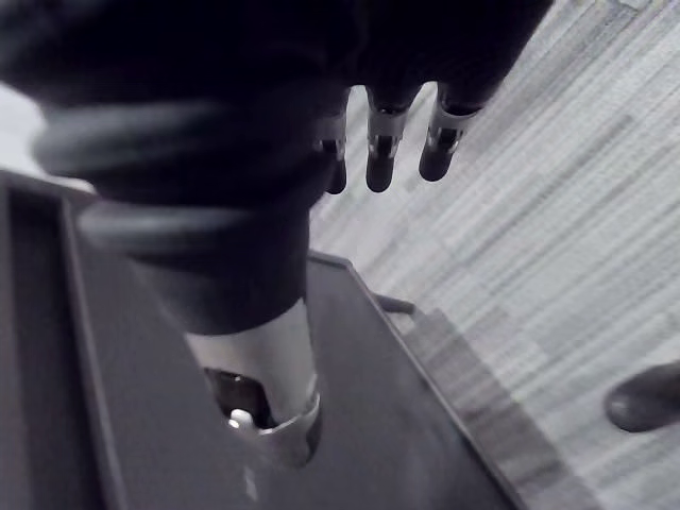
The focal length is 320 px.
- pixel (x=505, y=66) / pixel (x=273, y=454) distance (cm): 14
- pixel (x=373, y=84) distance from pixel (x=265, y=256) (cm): 6
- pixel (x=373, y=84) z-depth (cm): 8
